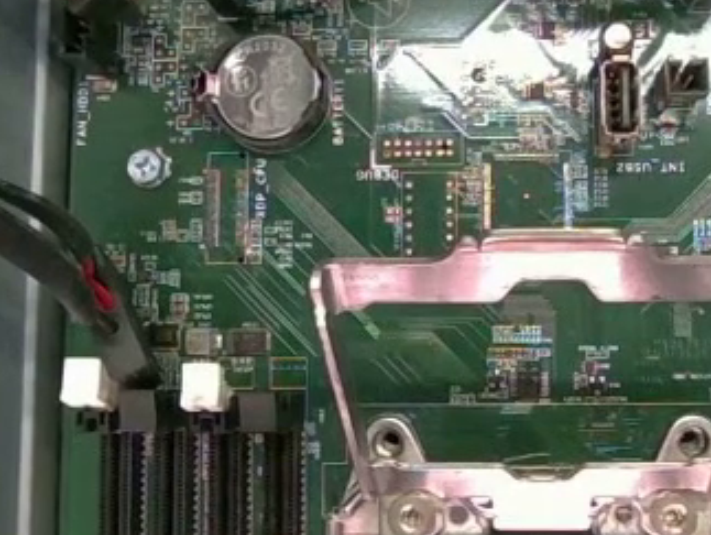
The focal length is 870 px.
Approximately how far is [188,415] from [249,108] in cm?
5.7

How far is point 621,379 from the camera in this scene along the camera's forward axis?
155mm

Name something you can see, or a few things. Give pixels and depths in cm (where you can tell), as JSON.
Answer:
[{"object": "cpu cover", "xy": [549, 276]}, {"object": "round coin battery", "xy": [274, 86], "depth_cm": 16.5}]

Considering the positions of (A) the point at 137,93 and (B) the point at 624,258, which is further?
(A) the point at 137,93

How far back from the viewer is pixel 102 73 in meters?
0.178

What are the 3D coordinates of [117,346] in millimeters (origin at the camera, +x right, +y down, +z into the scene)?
(-39, 13, 151)

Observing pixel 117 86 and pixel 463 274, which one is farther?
pixel 117 86

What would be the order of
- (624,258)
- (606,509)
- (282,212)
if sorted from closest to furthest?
(624,258) < (606,509) < (282,212)

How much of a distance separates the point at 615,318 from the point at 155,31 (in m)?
0.105

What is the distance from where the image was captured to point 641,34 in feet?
0.522

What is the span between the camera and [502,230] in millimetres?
162

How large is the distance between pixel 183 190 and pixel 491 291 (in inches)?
3.31

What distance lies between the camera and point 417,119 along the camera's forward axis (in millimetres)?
166

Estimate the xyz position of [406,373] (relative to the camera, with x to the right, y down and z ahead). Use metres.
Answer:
(0.010, 0.020, 0.162)

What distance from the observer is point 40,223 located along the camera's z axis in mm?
136

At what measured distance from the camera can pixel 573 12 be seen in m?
0.162

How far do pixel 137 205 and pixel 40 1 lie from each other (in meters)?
0.042

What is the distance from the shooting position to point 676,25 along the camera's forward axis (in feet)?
0.519
